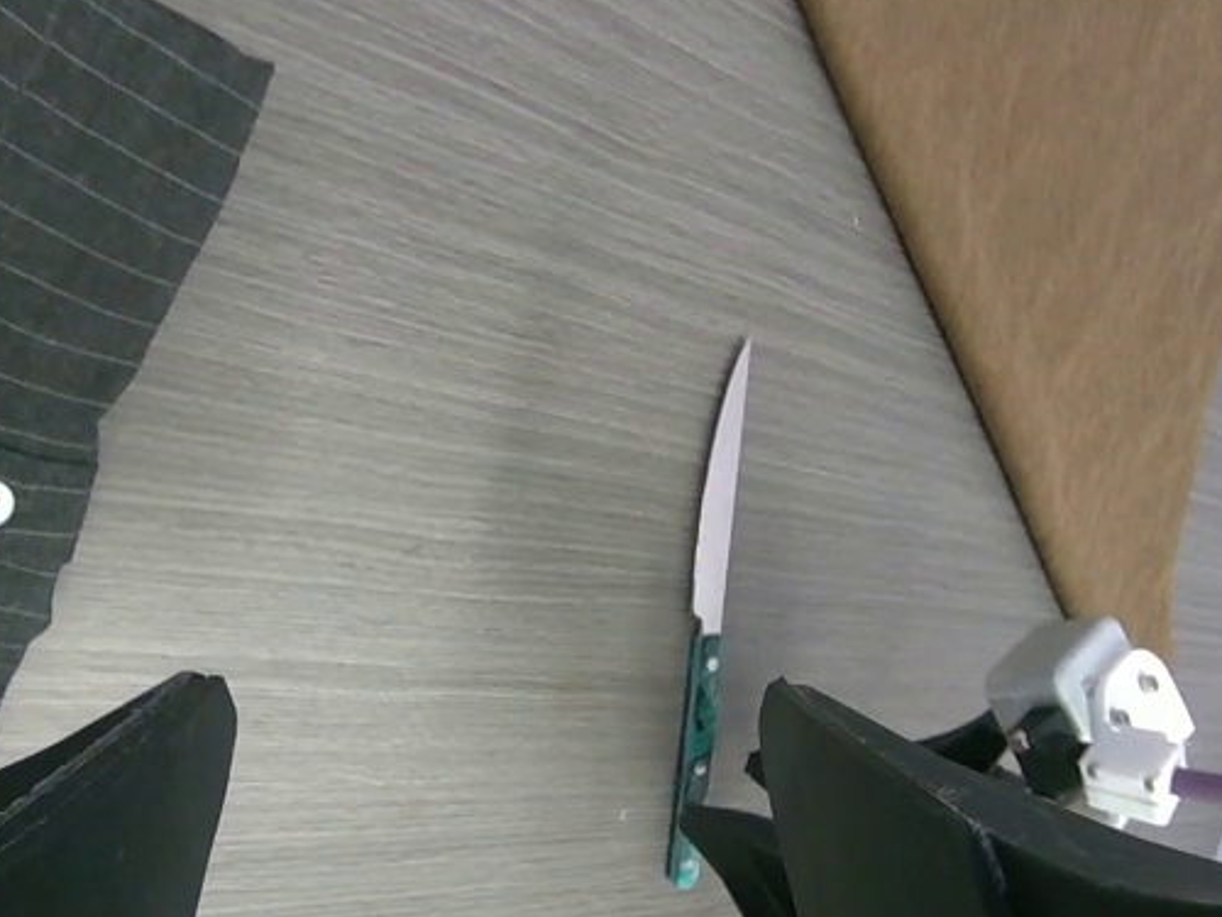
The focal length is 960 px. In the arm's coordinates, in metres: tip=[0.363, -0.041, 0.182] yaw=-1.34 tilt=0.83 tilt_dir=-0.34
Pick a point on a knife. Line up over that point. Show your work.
Knife: at (709, 595)
Spot straight below the gripper: (216, 538)
Error right in the image ≈ 0.200 m
Error up in the image ≈ -0.041 m
Image right, in the arm's axes = (cos(yaw), sin(yaw)) = (cos(-1.34), sin(-1.34)) = (0.229, -0.973)
Image up, in the arm's axes = (-sin(yaw), cos(yaw)) = (0.973, 0.229)
Move = error right × image right + error up × image up = 0.200 × (0.229, -0.973) + (-0.041) × (0.973, 0.229) = (0.006, -0.204) m
Target = tip + move = (0.363, -0.041) + (0.006, -0.204) = (0.369, -0.245) m
Distance to move = √(0.006² + (-0.204)²) = 0.204 m
Lined up before the move (within 0.02 m)? 0.204 ≥ 0.02, so no
